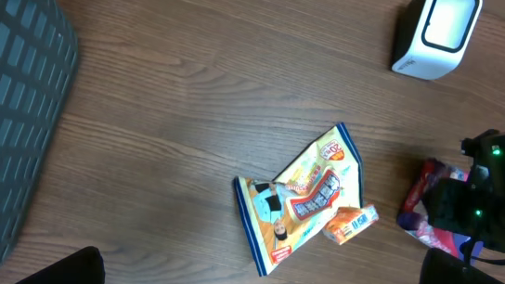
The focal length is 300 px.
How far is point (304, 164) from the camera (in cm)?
45.7
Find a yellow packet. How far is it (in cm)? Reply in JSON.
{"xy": [288, 205], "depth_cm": 42.0}
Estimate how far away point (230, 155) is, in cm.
45.5
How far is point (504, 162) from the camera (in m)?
0.282
